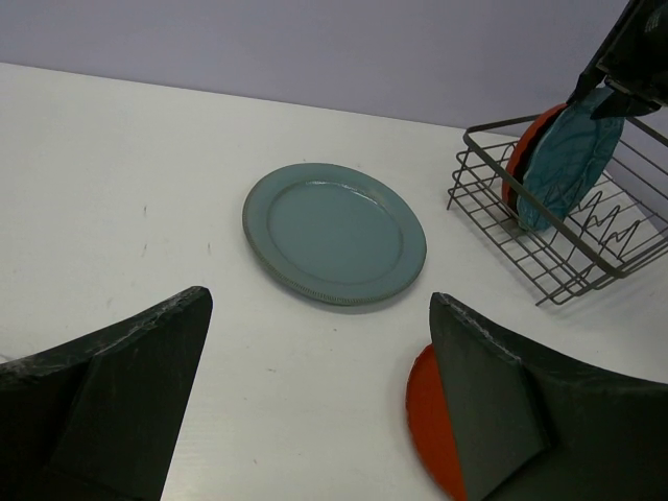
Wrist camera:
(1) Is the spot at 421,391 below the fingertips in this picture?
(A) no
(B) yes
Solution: (B)
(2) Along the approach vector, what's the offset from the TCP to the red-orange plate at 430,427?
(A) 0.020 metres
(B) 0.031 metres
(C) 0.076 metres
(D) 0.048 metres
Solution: (B)
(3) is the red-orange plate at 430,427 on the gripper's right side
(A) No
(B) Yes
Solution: (B)
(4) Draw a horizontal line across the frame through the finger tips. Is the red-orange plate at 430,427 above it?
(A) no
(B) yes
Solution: (A)
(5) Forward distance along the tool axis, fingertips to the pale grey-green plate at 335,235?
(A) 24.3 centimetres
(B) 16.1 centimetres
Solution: (A)
